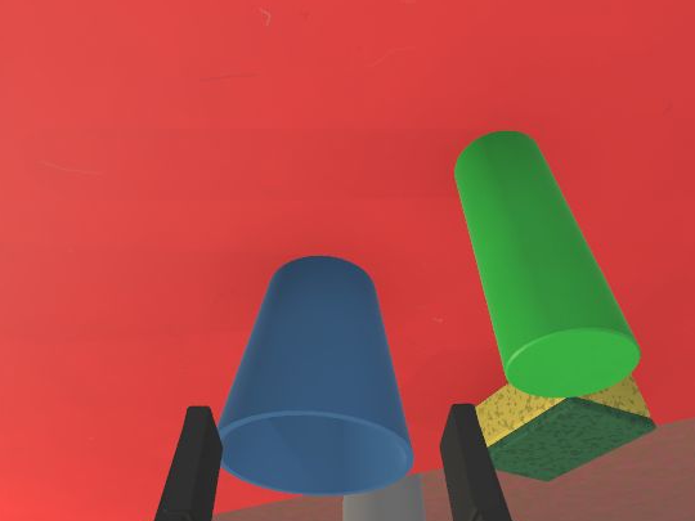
Q1. Which is the more distant of the sponge at (560, 427) and the cylinder at (539, 274)?
A1. the sponge

Q2. Tell me the distance from the camera to the cup at (317, 372).
A2. 171 millimeters

Q3. From the camera's point of view, is the surface at (88, 75) more than 90 millimeters away?
A3. yes

Q4. distance the sponge at (560, 427) and the cylinder at (539, 274)
A4. 173 millimeters

